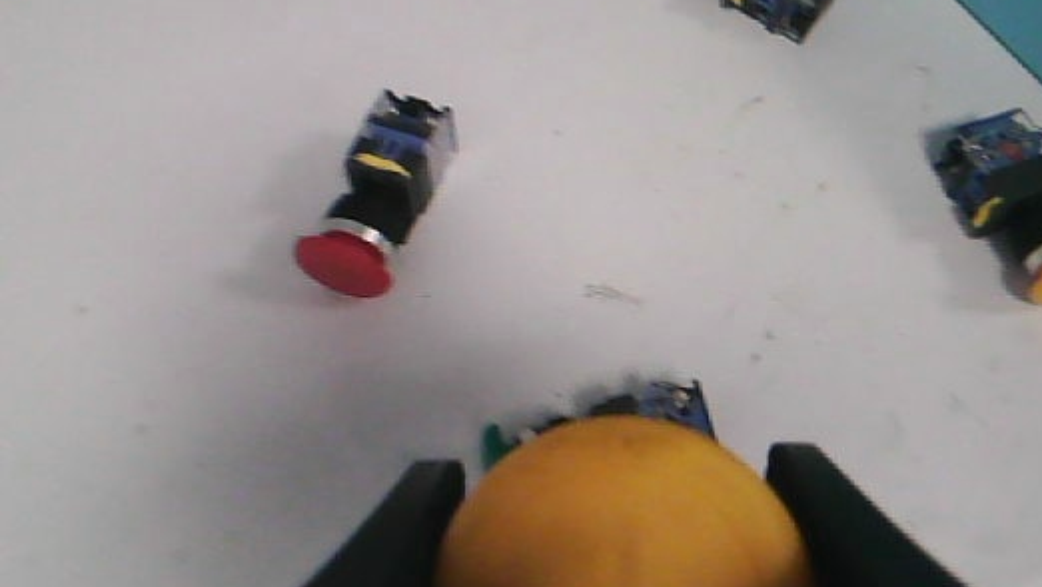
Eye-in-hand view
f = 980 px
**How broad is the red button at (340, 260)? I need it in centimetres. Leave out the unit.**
3.6

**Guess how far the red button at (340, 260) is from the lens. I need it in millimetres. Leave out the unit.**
350

